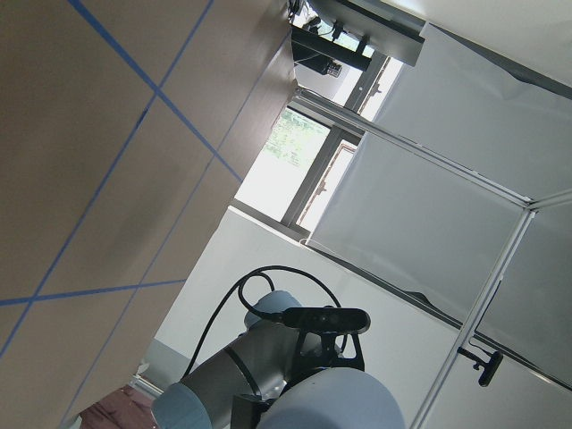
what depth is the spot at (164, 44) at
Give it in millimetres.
640
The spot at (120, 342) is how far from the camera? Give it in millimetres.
1124
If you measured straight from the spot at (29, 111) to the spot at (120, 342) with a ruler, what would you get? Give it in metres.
0.814
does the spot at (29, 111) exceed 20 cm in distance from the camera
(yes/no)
Yes
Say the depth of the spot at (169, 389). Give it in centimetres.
51.6
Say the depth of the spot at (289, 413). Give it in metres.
0.296
